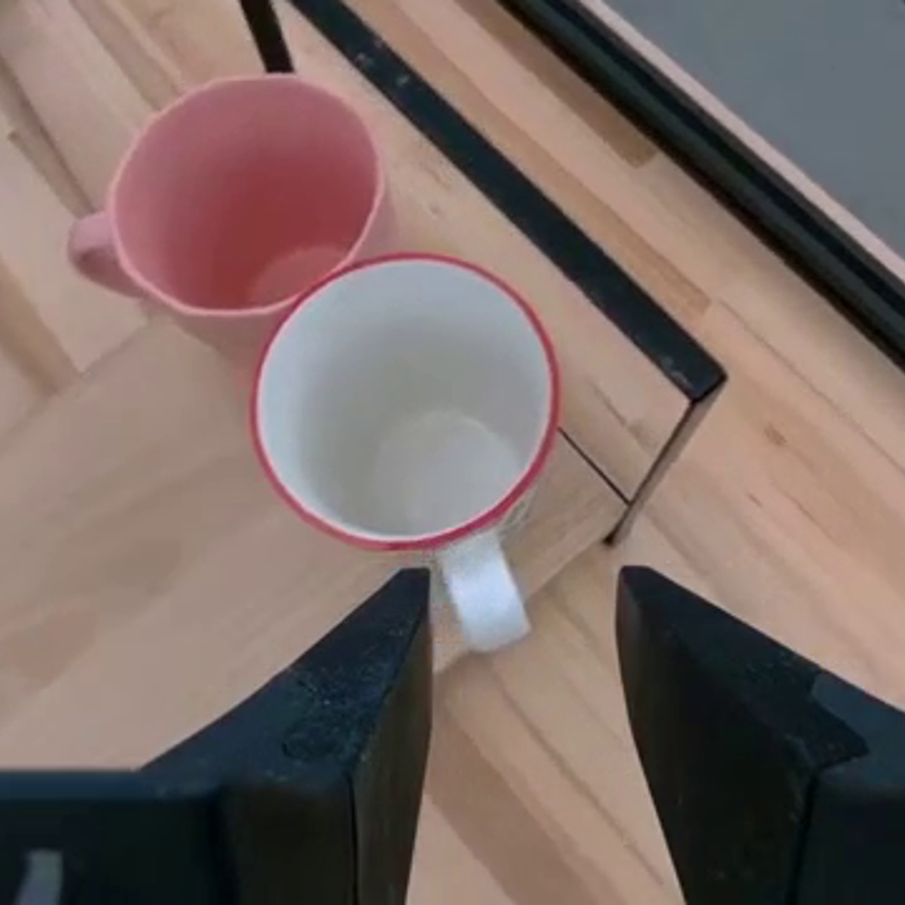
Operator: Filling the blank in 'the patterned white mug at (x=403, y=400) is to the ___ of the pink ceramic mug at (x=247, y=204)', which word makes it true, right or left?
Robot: Right
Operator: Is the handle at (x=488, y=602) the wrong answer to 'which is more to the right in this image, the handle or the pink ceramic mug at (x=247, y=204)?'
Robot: No
